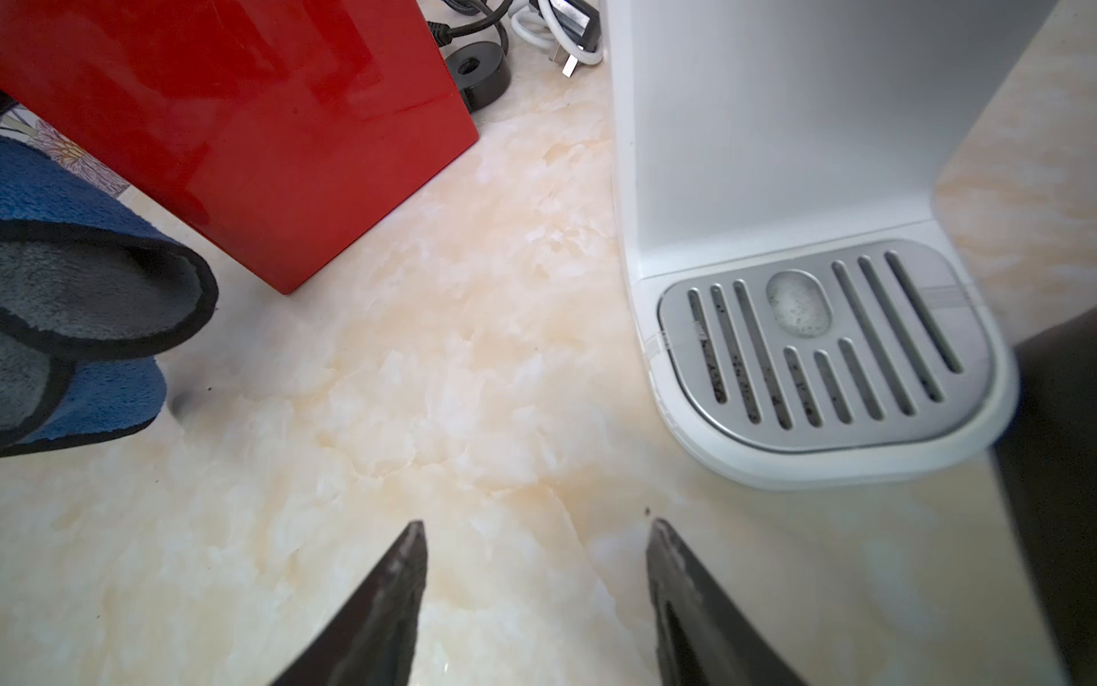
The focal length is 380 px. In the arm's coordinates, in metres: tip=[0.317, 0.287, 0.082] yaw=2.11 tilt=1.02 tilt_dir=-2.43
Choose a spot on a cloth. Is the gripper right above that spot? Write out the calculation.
Cloth: at (89, 297)
Where the gripper would land: (584, 557)
Offset right in the picture ≈ -0.182 m
Offset up in the picture ≈ 0.082 m
Picture right, in the arm's axes = (cos(yaw), sin(yaw)) = (cos(2.11), sin(2.11)) = (-0.513, 0.858)
Picture up, in the arm's axes = (-sin(yaw), cos(yaw)) = (-0.858, -0.513)
Move = offset right × picture right + offset up × picture up = -0.182 × (-0.513, 0.858) + 0.082 × (-0.858, -0.513) = (0.023, -0.198) m
Goal = tip + move = (0.317, 0.287) + (0.023, -0.198) = (0.340, 0.089) m
Distance to move = √(0.023² + (-0.198)²) = 0.199 m
Lined up (within 0.02 m)? 0.199 ≥ 0.02, so no
